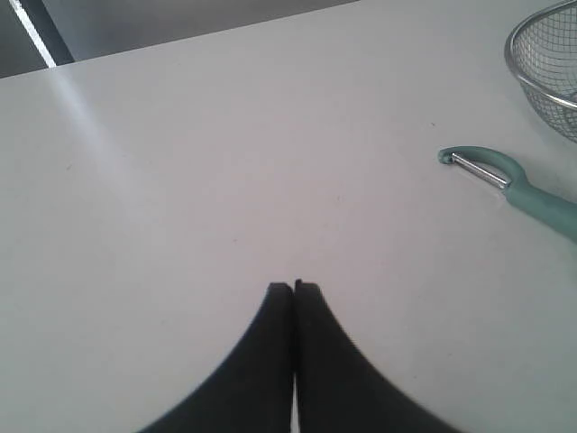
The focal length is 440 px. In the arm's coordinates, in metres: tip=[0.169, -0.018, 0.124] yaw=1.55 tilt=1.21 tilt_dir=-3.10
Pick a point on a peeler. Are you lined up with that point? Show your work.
Peeler: at (514, 185)
Where the gripper would land, going straight down: below the picture
Gap right in the picture ≈ 0.143 m
Gap up in the picture ≈ 0.178 m
Picture right, in the arm's axes = (cos(yaw), sin(yaw)) = (cos(1.55), sin(1.55)) = (0.021, 1.000)
Picture up, in the arm's axes = (-sin(yaw), cos(yaw)) = (-1.000, 0.021)
Move = gap right × picture right + gap up × picture up = 0.143 × (0.021, 1.000) + 0.178 × (-1.000, 0.021) = (-0.175, 0.147) m
Goal = tip + move = (0.169, -0.018) + (-0.175, 0.147) = (-0.006, 0.129) m
Distance to move = √((-0.175)² + 0.147²) = 0.229 m
Lined up (within 0.02 m)? 0.229 ≥ 0.02, so no
